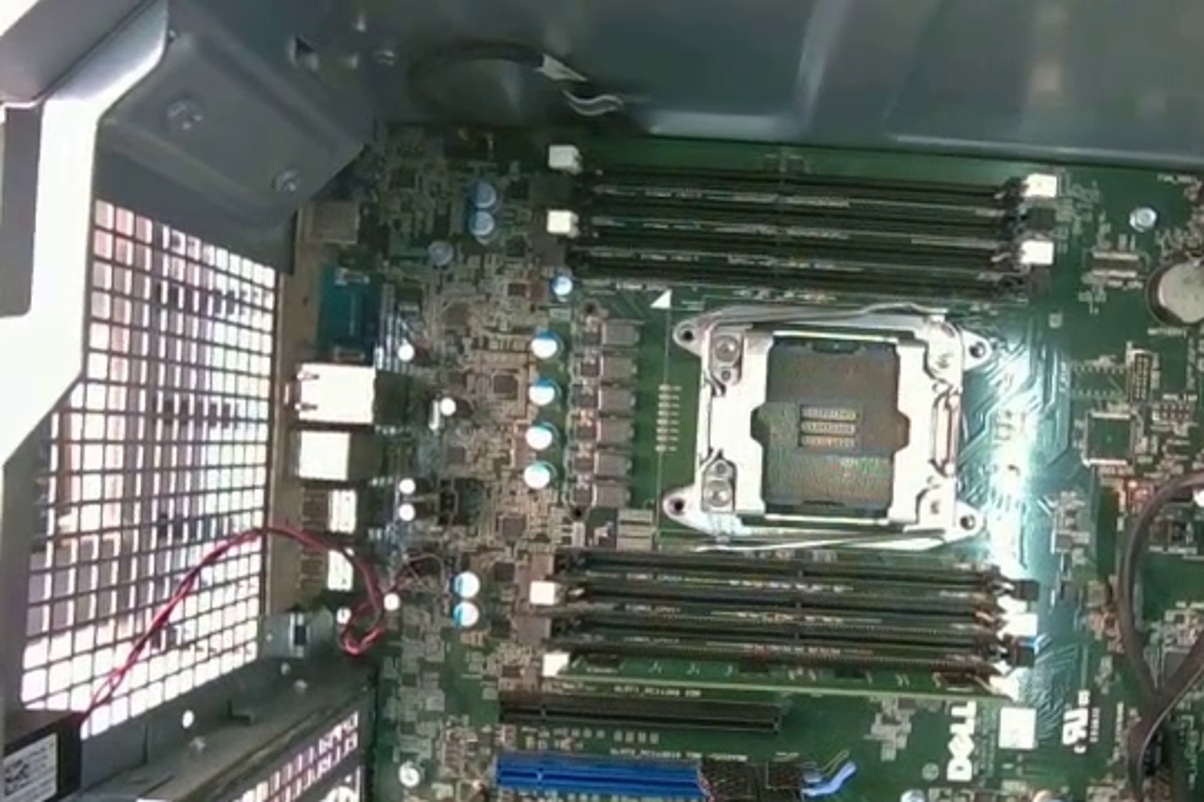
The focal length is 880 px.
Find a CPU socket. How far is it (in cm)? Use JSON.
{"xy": [827, 434], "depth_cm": 28.5}
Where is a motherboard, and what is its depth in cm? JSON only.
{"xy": [751, 452], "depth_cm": 28.1}
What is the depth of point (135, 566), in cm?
19.3
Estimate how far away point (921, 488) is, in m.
0.283
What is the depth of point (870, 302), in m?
0.286
